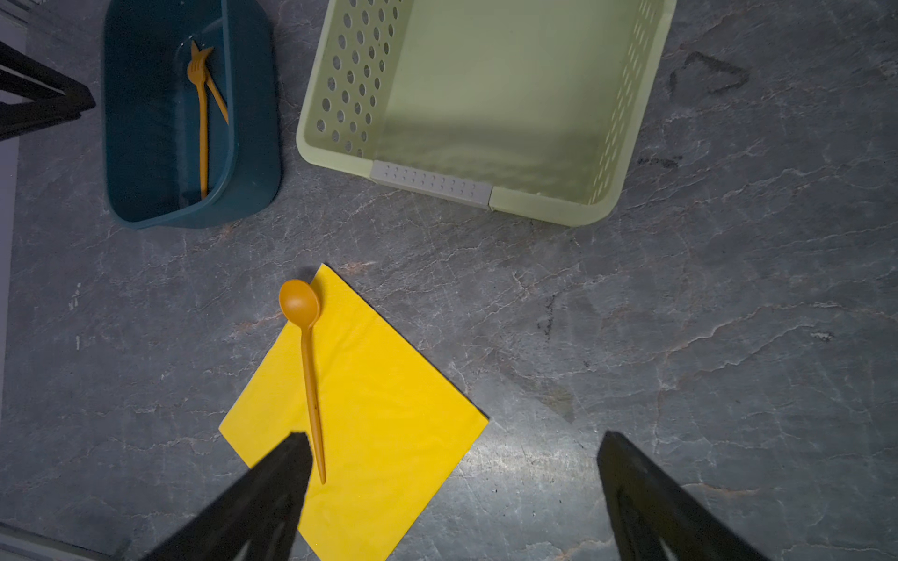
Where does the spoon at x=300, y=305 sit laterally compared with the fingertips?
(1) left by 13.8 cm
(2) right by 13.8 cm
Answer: (1) left by 13.8 cm
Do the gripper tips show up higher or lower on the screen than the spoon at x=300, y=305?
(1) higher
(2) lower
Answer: (2) lower
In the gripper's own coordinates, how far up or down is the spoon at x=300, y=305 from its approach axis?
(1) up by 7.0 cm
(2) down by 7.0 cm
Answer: (2) down by 7.0 cm
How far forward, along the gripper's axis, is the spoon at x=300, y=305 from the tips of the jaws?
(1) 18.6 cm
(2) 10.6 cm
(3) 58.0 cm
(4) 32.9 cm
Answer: (1) 18.6 cm
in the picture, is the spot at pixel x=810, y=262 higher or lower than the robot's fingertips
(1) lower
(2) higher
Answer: (2) higher
